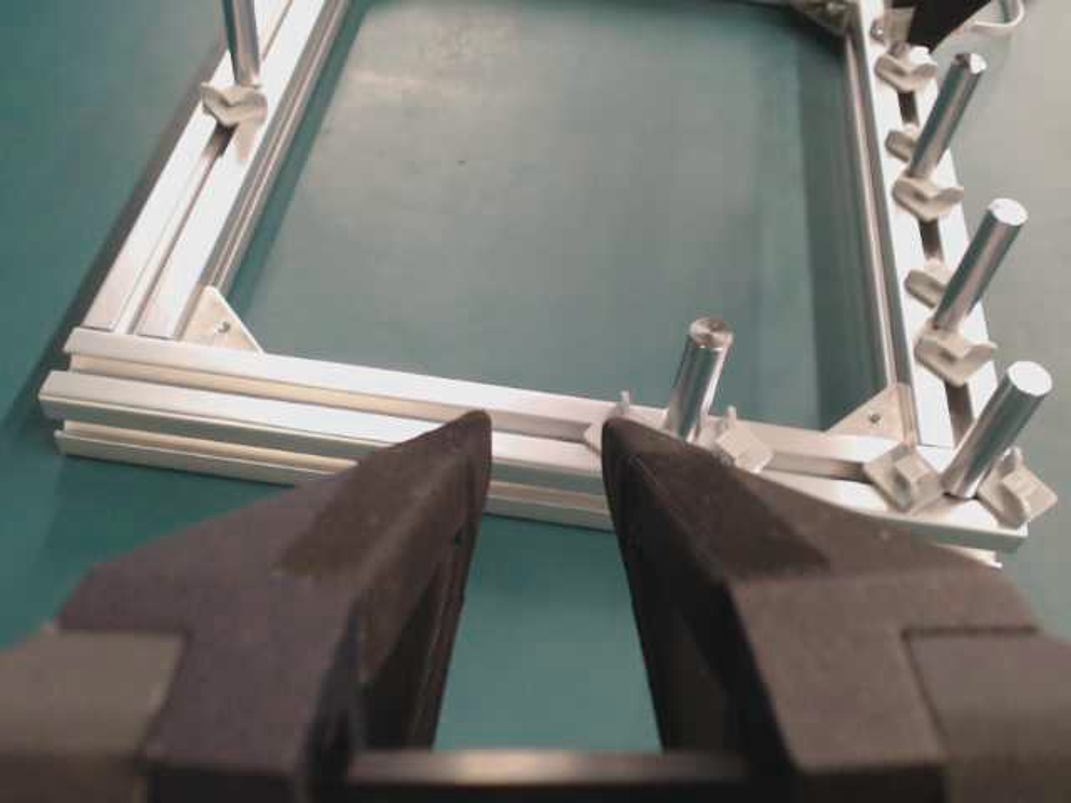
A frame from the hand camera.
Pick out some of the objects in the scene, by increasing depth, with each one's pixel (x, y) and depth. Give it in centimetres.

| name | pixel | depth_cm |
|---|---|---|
| silver metal rod | [1024, 385] | 28.7 |
| silver metal rod | [708, 343] | 29.2 |
| silver metal rod | [1003, 219] | 33.2 |
| aluminum profile frame | [161, 372] | 33.7 |
| silver metal rod | [964, 74] | 38.5 |
| silver metal rod | [236, 46] | 41.2 |

